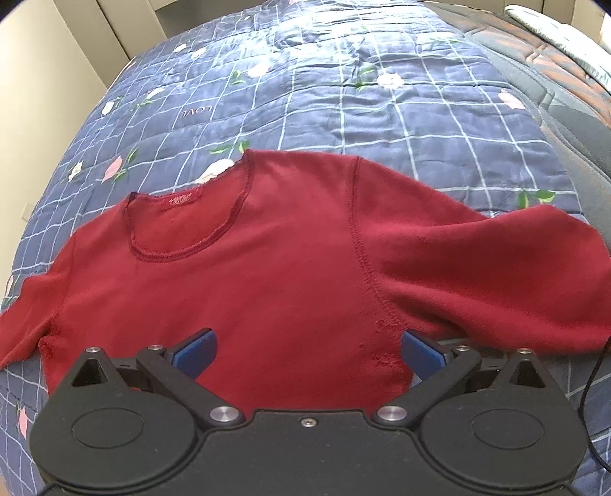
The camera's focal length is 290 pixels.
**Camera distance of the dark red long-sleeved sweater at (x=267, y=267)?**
Looking through the camera, the dark red long-sleeved sweater at (x=267, y=267) is about 222 millimetres away.

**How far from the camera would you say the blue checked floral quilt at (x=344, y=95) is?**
The image puts the blue checked floral quilt at (x=344, y=95) at a depth of 314 millimetres.

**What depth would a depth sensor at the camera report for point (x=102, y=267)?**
Point (x=102, y=267) is at a depth of 277 millimetres.

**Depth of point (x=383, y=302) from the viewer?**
Looking through the camera, point (x=383, y=302) is about 186 millimetres away.

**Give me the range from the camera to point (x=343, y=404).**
The depth at point (x=343, y=404) is 170 millimetres.

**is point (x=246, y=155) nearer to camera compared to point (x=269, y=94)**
yes

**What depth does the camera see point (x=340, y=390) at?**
The depth at point (x=340, y=390) is 172 millimetres.

